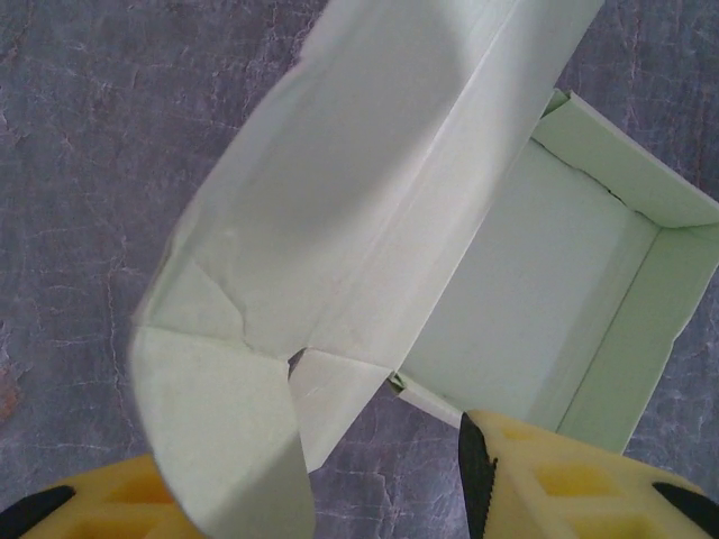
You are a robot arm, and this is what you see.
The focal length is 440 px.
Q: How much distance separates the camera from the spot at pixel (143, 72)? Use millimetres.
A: The camera is 200 millimetres from the spot at pixel (143, 72).
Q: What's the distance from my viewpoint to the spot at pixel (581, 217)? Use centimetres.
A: 23.6 centimetres or so.
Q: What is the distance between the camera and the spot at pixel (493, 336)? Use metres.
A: The depth is 0.227 metres.
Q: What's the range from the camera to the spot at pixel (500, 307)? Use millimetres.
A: I'd say 227 millimetres.
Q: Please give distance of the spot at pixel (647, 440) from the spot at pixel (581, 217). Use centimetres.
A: Roughly 12.9 centimetres in a straight line.
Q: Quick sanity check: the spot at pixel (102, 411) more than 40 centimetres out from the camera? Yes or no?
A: No.
